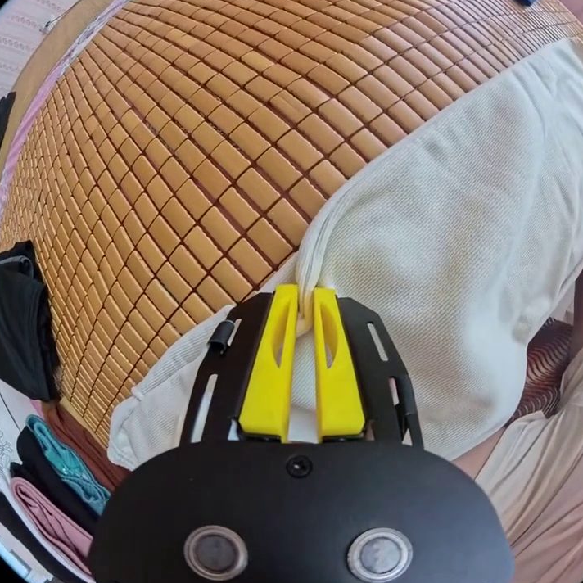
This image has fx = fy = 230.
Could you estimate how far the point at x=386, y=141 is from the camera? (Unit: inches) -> Around 7.1 inches.
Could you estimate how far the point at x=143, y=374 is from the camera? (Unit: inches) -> Around 10.9 inches.
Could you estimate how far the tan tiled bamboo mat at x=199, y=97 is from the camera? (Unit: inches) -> Around 8.0 inches.
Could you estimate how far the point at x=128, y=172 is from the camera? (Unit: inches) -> Around 9.1 inches.
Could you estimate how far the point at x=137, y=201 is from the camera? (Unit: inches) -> Around 9.2 inches.
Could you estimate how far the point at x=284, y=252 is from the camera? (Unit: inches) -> Around 8.5 inches.
